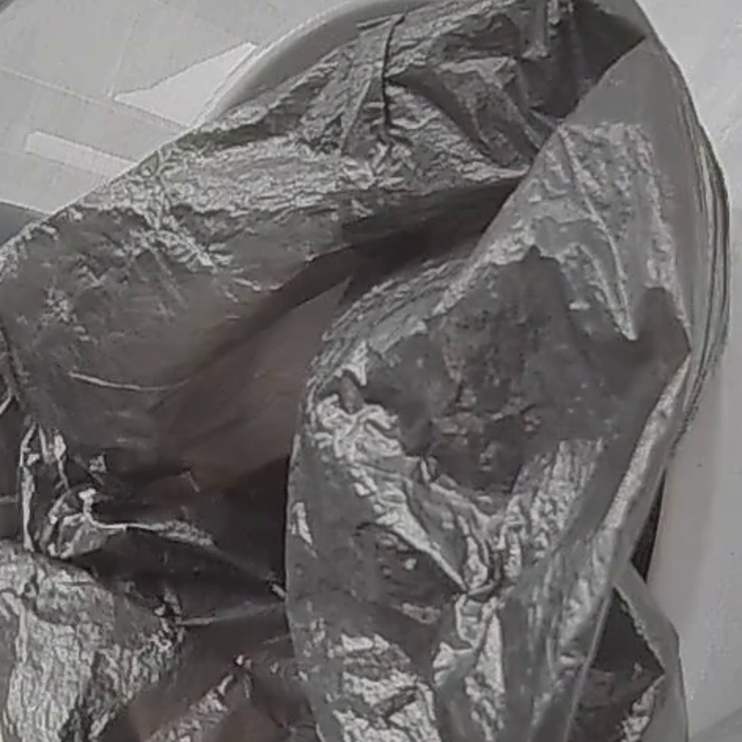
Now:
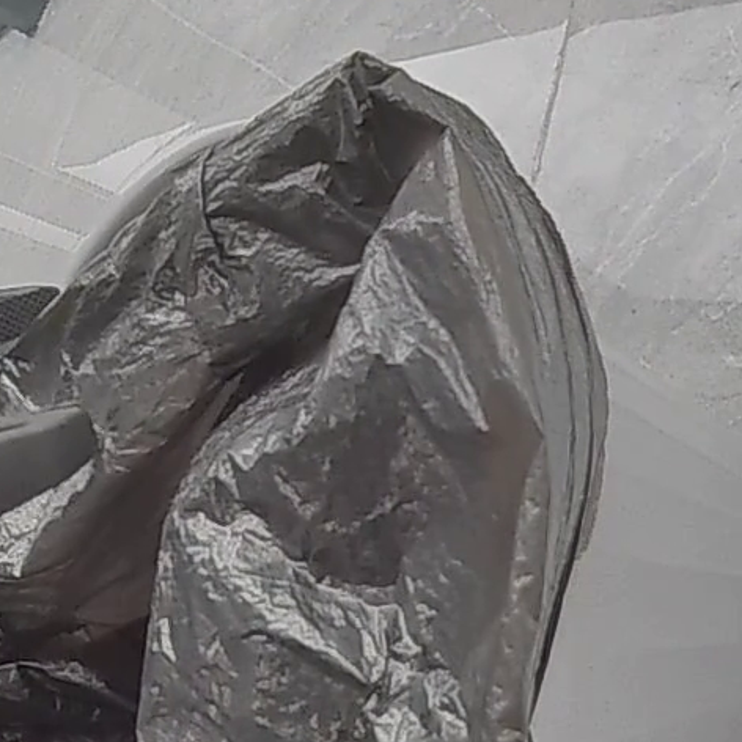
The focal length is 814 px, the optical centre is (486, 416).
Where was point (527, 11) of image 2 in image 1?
out of view
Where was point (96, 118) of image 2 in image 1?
[154, 39]
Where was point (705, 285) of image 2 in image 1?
out of view
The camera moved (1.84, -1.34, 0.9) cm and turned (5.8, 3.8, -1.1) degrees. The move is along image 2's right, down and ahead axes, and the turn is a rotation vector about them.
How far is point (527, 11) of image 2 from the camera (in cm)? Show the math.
Match in image 1: out of view, so can't triangulate
Depth ~ 48.5 cm
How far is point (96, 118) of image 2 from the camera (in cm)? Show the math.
Match in image 1: (154, 39)
Lens distortion: too large to triangulate
Depth ~ 89.9 cm
